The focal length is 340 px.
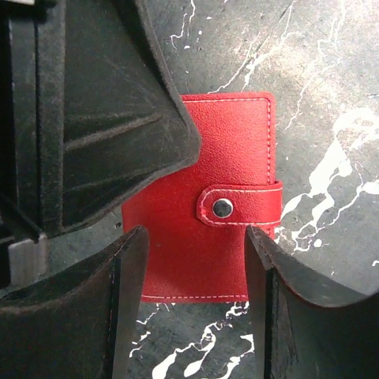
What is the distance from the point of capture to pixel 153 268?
0.17 m

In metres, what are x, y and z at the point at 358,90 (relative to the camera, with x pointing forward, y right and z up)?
(0.164, 0.084, 0.049)

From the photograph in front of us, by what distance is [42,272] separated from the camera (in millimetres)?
66

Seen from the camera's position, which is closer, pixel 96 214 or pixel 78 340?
pixel 78 340

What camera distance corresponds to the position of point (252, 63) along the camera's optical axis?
0.17m

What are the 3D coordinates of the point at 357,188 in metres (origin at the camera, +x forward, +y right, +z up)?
(0.176, 0.089, 0.001)

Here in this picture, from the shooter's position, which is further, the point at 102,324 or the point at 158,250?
the point at 158,250

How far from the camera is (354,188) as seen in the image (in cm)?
17.6

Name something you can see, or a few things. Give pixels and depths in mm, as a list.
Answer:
- card holder (227, 177): 161 mm

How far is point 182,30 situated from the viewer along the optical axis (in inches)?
6.54

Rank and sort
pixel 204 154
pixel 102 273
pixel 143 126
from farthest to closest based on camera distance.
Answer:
pixel 204 154
pixel 143 126
pixel 102 273

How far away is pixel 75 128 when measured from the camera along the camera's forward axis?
9.0cm

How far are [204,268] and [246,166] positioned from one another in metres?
0.06

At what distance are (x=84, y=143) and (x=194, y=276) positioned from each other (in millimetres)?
102

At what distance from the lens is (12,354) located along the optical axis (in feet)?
0.17

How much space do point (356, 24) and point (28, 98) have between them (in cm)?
15.5

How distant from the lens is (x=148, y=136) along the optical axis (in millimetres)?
116

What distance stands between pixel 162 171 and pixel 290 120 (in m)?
0.08
